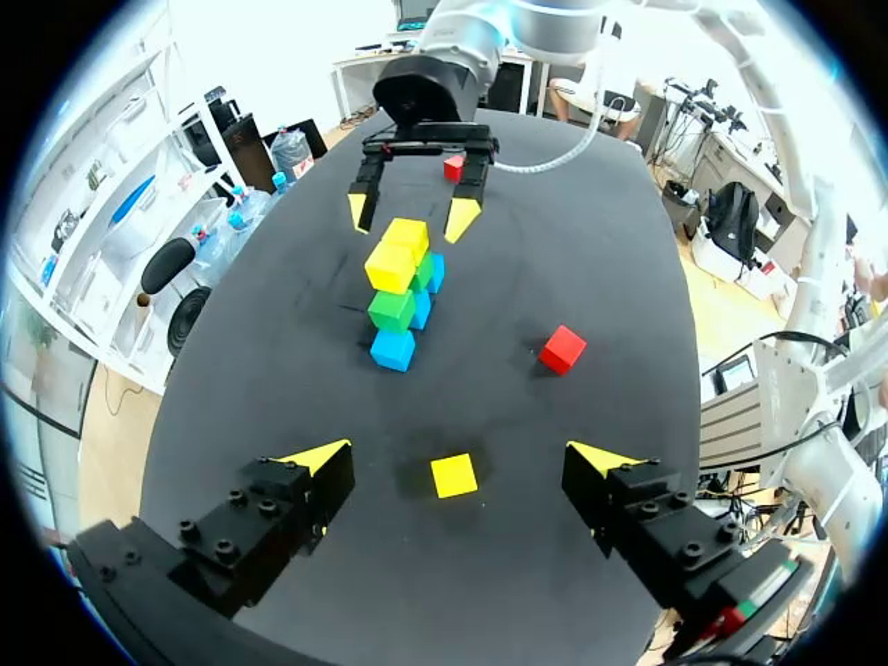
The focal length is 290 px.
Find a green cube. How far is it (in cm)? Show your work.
Pixel: (390, 311)
Edges: (391, 292), (392, 330)
Size in the image = √((392 − 391)² + (330 − 292)²) = 38 px
Physical size ≈ 3.2 cm
Distance = focal length × physical size ÷ size in the image = 290 × 3.2 ÷ 38 = 24.4 cm
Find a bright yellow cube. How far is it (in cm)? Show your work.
Pixel: (390, 267)
Edges: (385, 290), (394, 244)
Size in the image = √((394 − 385)² + (290 − 244)²) = 47 px
Physical size ≈ 3.9 cm
Distance = focal length × physical size ÷ size in the image = 290 × 3.9 ÷ 47 = 24.1 cm
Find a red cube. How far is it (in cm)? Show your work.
Pixel: (565, 346)
Edges: (550, 367), (575, 333)
Size in the image = √((575 − 550)² + (367 − 333)²) = 42 px
Physical size ≈ 3.9 cm
Distance = focal length × physical size ÷ size in the image = 290 × 3.9 ÷ 42 = 26.9 cm
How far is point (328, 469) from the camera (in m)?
0.08
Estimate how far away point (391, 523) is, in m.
0.21
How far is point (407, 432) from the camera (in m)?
0.25
